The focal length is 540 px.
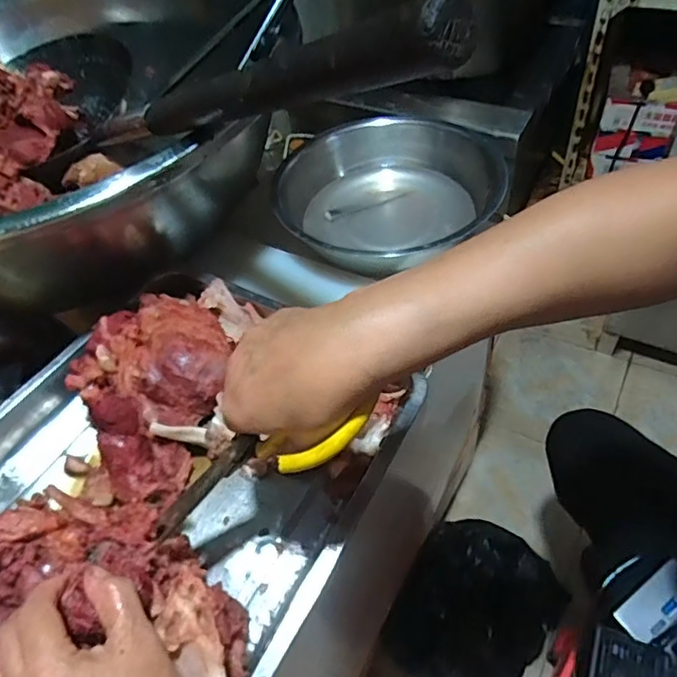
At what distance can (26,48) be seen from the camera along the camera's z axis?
0.866 meters

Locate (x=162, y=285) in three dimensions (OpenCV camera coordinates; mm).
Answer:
(-201, -61, 617)

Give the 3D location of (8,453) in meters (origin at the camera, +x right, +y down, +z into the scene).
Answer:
(-0.320, 0.110, 0.532)

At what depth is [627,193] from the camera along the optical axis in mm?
292

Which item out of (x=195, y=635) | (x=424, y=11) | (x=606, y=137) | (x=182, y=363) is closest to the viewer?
(x=424, y=11)

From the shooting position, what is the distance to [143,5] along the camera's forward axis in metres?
0.803

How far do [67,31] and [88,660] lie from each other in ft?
2.930

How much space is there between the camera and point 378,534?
44.62 inches

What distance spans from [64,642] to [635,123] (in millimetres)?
1886

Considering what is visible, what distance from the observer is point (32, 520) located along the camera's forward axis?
383mm

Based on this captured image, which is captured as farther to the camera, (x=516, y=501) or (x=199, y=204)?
(x=516, y=501)

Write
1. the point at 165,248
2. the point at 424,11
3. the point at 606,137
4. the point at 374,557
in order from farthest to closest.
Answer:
the point at 606,137 → the point at 374,557 → the point at 165,248 → the point at 424,11

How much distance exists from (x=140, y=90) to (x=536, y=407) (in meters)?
1.058

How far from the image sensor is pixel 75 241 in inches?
21.66

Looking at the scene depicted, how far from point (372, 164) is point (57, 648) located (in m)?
0.647

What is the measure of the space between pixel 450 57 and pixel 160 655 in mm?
364

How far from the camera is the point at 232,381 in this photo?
32.4cm

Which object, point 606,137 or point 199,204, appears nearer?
point 199,204

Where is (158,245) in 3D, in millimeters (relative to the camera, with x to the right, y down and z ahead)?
(-206, -108, 618)

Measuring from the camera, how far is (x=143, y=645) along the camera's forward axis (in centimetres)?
32.5

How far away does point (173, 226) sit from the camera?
625mm

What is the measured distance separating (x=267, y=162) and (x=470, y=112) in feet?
2.075

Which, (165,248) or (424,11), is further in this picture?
(165,248)
